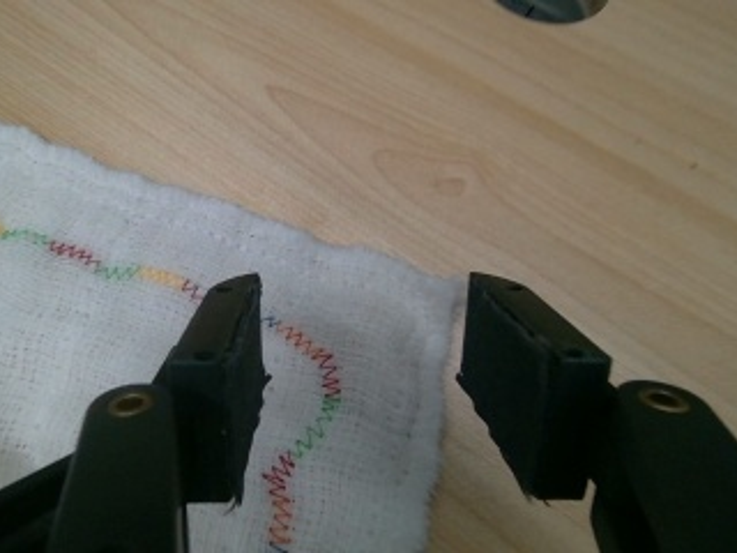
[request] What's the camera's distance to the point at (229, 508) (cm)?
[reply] 9.6 centimeters.
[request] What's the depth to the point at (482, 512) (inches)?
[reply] 4.6 inches.
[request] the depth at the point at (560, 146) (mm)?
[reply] 157 millimeters.
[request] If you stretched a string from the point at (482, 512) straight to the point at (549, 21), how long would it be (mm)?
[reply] 156 millimeters.
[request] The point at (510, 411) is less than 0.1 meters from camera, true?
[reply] Yes.
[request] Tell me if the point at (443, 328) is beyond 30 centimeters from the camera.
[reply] No.
